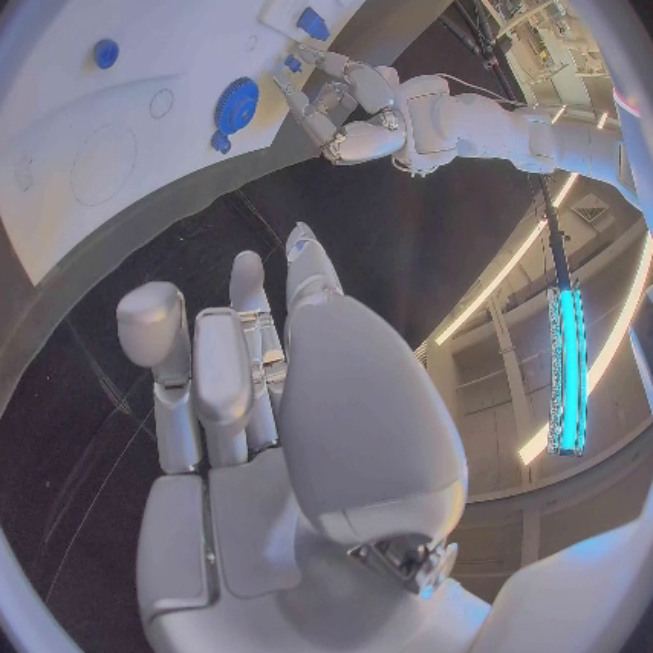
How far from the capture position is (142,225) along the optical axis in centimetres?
18.3

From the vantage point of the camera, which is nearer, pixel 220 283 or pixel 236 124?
pixel 236 124

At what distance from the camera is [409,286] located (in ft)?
3.497

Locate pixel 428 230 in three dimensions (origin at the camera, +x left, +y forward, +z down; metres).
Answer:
(-0.496, 0.884, -0.367)

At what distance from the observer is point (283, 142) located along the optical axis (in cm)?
37.7

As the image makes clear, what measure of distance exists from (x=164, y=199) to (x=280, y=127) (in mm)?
242

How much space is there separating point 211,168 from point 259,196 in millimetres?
679

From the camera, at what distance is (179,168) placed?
17.6 centimetres

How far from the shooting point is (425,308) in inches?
45.49

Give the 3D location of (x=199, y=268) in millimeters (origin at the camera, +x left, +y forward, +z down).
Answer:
(483, 683, -177)

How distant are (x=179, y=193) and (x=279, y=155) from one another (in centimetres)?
27.6

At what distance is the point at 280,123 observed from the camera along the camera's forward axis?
297mm

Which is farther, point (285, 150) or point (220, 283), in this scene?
point (220, 283)

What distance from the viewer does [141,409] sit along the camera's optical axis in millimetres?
485

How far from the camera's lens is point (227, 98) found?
5.88 inches

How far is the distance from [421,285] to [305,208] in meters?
0.695

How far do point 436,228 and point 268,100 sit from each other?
0.909 m

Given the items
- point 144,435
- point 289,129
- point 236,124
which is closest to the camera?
point 236,124

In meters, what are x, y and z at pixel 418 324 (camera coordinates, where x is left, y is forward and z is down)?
(-0.577, 1.230, -0.006)

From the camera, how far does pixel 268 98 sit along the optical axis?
21.4cm

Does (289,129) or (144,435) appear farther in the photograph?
(144,435)

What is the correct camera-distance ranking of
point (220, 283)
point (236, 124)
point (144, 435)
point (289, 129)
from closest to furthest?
point (236, 124)
point (289, 129)
point (144, 435)
point (220, 283)

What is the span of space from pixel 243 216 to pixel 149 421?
0.760 metres
